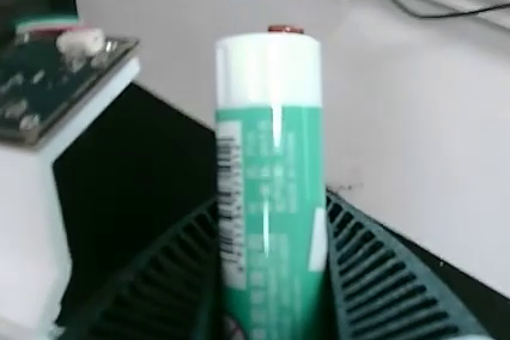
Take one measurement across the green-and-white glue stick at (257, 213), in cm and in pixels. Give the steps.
Real size ≈ 2.1 cm
Endpoints: (219, 215), (325, 212)
Apparent size = sqrt((325 - 219)^2 + (215 - 212)^2) = 106 px
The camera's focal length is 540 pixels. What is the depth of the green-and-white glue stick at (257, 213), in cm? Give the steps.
Distance from the camera = focal length * real size / apparent size = 540 * 2.1 / 106 = 10.7 cm
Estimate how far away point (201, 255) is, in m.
0.106
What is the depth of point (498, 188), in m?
0.426
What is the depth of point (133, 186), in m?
0.568
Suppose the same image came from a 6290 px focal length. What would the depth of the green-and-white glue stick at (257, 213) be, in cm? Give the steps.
Distance from the camera = focal length * real size / apparent size = 6290 * 2.1 / 106 = 124.6 cm
